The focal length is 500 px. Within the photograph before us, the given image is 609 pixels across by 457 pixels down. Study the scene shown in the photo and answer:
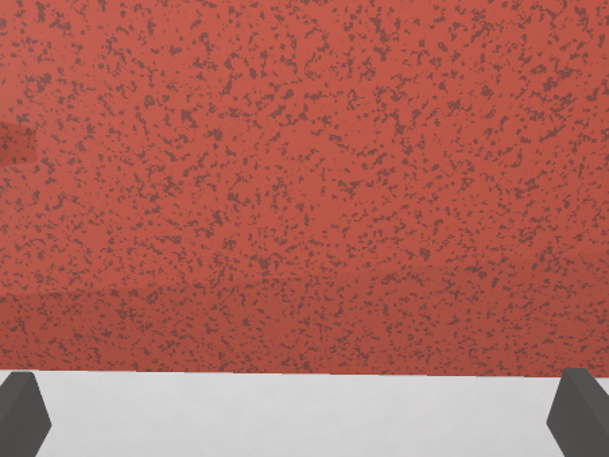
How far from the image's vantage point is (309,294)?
28.7cm

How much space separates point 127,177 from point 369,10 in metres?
0.145

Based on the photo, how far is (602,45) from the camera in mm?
227

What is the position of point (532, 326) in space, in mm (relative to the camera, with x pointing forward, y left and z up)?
(296, -135, -58)

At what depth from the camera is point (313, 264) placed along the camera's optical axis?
0.914ft

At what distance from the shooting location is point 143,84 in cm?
23.6

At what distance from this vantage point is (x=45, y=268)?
0.282 m

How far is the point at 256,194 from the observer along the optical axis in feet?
0.854

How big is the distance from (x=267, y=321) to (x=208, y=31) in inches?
6.42

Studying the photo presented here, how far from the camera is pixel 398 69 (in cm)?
23.2

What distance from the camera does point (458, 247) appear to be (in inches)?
10.74

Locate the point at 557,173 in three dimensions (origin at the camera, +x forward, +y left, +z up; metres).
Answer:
(0.254, -0.127, 0.028)

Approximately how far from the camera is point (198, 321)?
11.69 inches

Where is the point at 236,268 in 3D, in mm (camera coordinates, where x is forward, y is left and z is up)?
(280, 39, -23)
